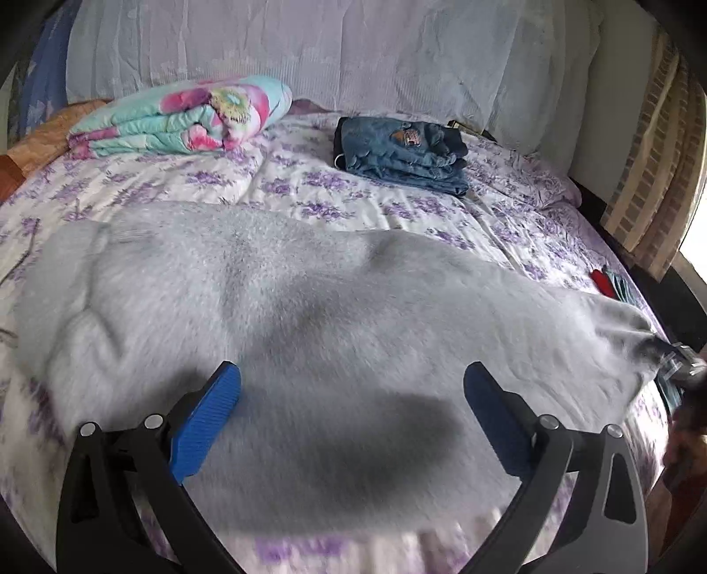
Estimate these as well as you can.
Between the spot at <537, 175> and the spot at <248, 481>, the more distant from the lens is the spot at <537, 175>.
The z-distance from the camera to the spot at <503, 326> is 0.171 m.
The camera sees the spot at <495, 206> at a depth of 0.473 m.
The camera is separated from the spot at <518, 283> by 0.221 m.
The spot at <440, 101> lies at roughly 0.590 m from the camera.
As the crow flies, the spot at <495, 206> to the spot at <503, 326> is 0.405 m.
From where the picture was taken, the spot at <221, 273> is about 0.141 m away.
